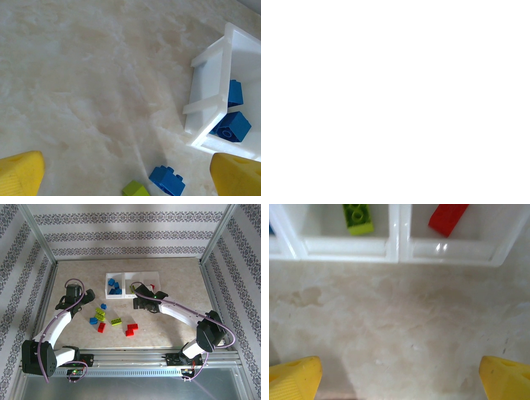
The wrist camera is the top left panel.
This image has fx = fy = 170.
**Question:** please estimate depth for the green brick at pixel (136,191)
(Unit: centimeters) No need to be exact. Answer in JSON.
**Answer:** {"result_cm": 19}

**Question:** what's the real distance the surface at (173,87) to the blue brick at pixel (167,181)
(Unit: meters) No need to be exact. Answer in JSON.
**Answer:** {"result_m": 0.14}

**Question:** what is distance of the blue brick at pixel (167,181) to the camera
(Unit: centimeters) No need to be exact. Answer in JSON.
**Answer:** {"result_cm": 20}

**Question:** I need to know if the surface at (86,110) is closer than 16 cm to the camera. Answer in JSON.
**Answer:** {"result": false}

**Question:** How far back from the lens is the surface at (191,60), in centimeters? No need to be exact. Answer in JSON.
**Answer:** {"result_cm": 31}

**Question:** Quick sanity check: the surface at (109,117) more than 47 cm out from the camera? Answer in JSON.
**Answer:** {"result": false}

